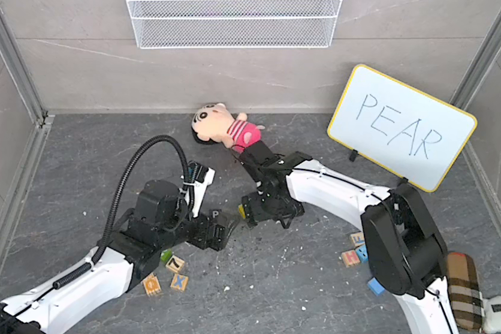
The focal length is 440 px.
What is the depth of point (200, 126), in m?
1.11
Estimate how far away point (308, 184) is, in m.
0.71
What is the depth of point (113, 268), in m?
0.58
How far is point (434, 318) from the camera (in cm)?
61.0
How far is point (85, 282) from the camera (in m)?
0.54
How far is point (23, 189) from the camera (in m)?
1.10
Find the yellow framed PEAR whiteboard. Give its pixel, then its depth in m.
(422, 139), 1.019 m
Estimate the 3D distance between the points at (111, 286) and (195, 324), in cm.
34.1
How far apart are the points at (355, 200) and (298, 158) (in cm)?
17.0
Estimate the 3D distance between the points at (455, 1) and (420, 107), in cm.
26.1
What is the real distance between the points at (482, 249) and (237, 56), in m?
0.73
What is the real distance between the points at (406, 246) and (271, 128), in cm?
64.3
